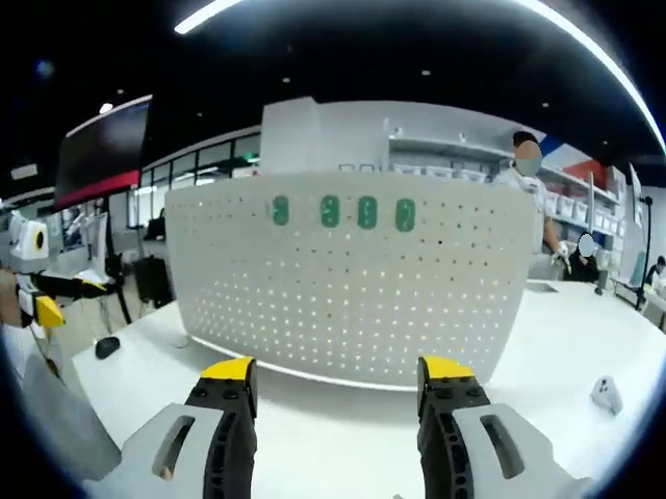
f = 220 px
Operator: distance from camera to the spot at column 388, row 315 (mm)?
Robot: 323 millimeters
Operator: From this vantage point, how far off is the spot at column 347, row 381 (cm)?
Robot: 37.2 centimeters
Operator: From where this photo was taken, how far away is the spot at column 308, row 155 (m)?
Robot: 2.655 meters
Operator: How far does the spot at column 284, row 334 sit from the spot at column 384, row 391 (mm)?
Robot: 216 millimeters
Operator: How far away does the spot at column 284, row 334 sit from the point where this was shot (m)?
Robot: 0.375 meters
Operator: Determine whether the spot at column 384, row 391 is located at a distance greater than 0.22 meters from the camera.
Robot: yes
